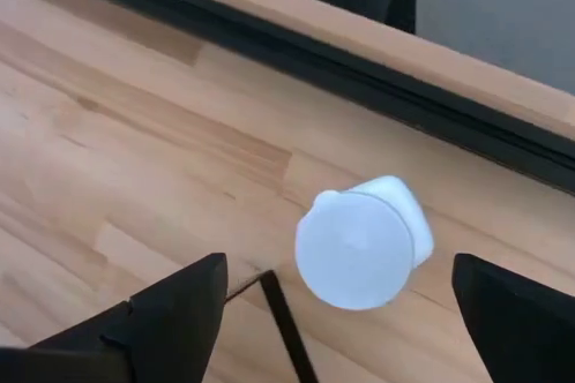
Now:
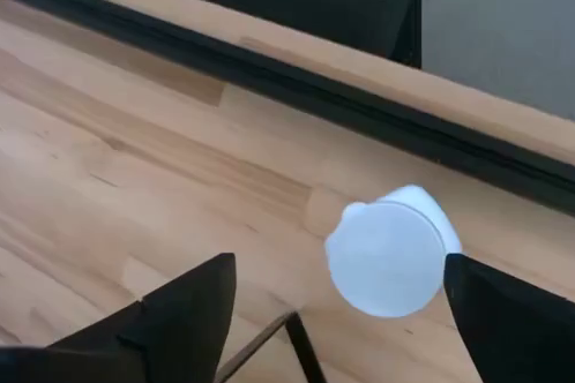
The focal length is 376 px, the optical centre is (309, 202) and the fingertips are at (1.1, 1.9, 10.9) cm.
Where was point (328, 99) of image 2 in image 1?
[312, 62]
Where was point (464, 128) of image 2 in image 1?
[450, 94]
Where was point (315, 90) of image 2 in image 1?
[300, 51]
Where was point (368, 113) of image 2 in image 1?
[355, 77]
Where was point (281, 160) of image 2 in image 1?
[259, 125]
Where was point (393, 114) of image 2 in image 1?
[381, 79]
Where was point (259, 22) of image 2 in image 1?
out of view
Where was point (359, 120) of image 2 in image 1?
[343, 84]
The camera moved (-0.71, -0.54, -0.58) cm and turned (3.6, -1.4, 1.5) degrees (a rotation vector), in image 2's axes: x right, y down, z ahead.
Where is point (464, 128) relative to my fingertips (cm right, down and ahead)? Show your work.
In image 1: (450, 94)
Lens distortion: small, but the parallax is too slight for a reliable depth
Depth ≈ 17.5 cm
Right of the camera = (x - centre x) · depth / focal length = (464 - 309) · 17.5 / 376 = 7.2 cm
Down from the camera = (y - centre y) · depth / focal length = (128 - 202) · 17.5 / 376 = -3.4 cm
Offset = (right, down, depth) - fingertips = (7.2, -3.4, 17.5) - (1.1, 1.9, 10.9) = (6.1, -5.3, 6.6) cm
Between the fingers? no
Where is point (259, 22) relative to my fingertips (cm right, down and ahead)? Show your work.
In image 1: out of view, so can't triangulate
Depth ≈ 21.9 cm
Right of the camera = (x - centre x) · depth / focal length = (259 - 309) · 21.9 / 376 = -2.9 cm
Down from the camera = (y - centre y) · depth / focal length = (22 - 202) · 21.9 / 376 = -10.5 cm
Offset = (right, down, depth) - fingertips = (-2.9, -10.5, 21.9) - (1.1, 1.9, 10.9) = (-4.0, -12.4, 11.0) cm
Between the fingers? no
